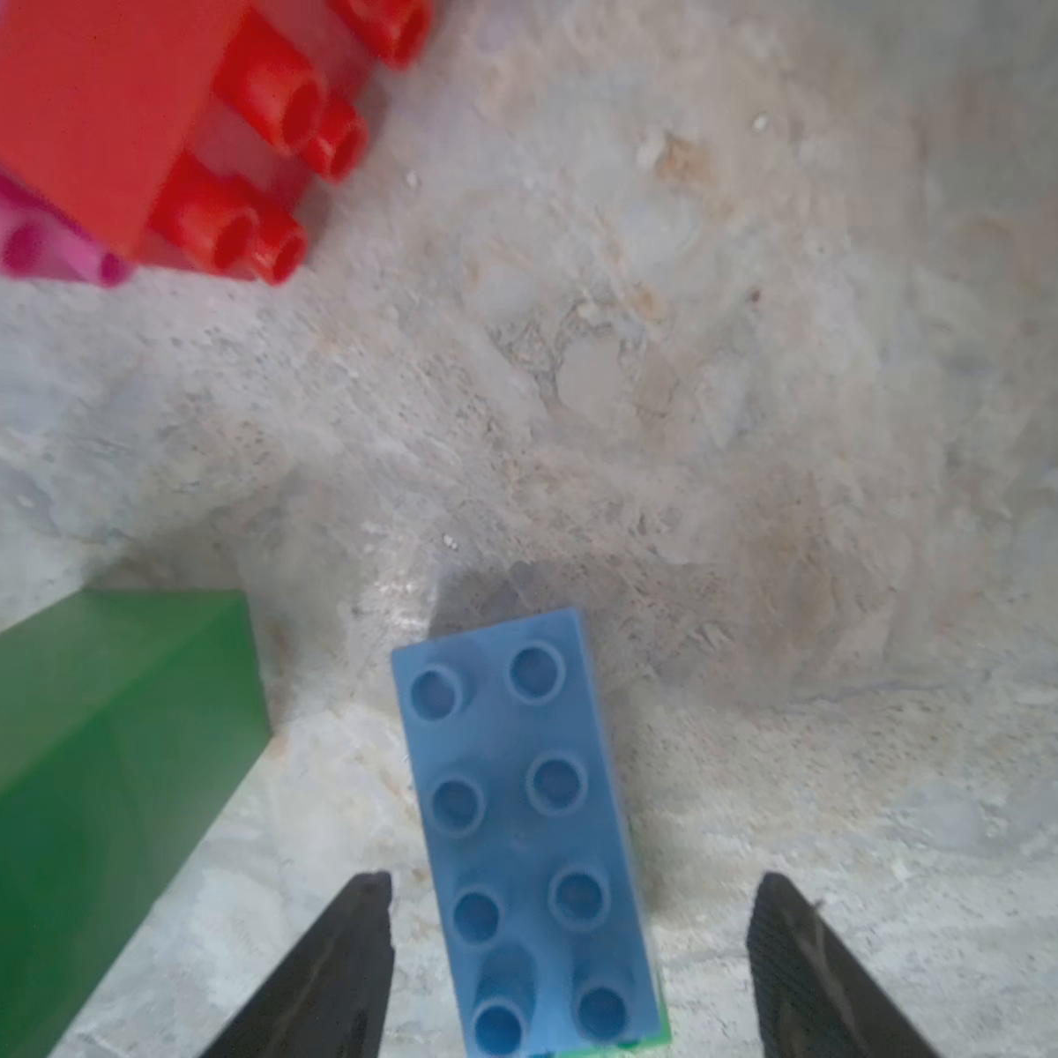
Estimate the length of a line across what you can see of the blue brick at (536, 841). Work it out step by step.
Actual size ≈ 3.2 cm
Edge pixels: (430, 864), (625, 823)
Apparent size = √((625 - 430)² + (864 - 823)²) = 199 px
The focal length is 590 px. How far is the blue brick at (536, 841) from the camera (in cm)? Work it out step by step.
Distance from the camera = focal length · actual size / apparent size = 590 · 3.2 / 199 = 9.5 cm
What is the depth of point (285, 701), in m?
0.12
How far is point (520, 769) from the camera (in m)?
0.09
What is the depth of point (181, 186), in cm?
6.8
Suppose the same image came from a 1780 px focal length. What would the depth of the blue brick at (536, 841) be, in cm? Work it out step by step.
Distance from the camera = focal length · actual size / apparent size = 1780 · 3.2 / 199 = 28.6 cm
